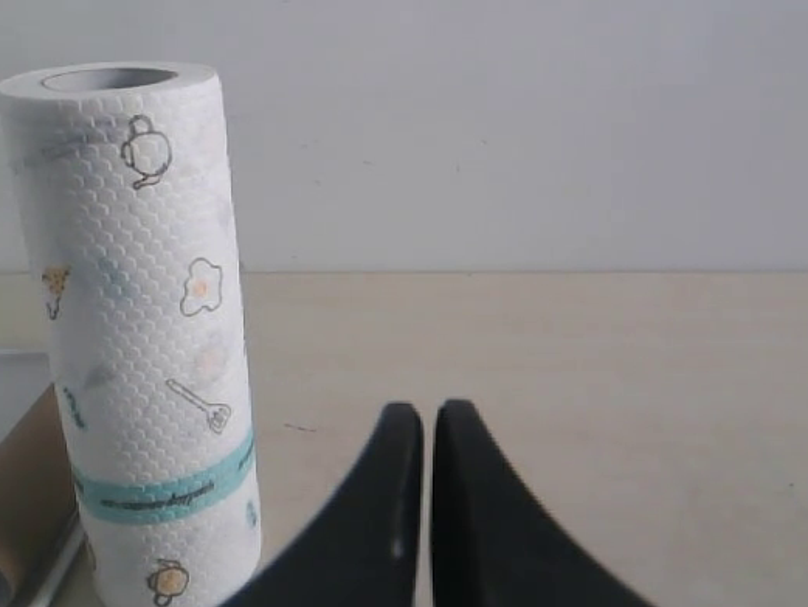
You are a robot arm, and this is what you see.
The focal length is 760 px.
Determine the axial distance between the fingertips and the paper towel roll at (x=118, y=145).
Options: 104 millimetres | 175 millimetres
175 millimetres
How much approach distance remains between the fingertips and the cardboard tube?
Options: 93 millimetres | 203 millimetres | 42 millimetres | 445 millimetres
203 millimetres
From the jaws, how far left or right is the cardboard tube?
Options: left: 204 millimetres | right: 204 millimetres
left: 204 millimetres
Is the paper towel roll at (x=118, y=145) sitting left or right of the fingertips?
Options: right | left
left
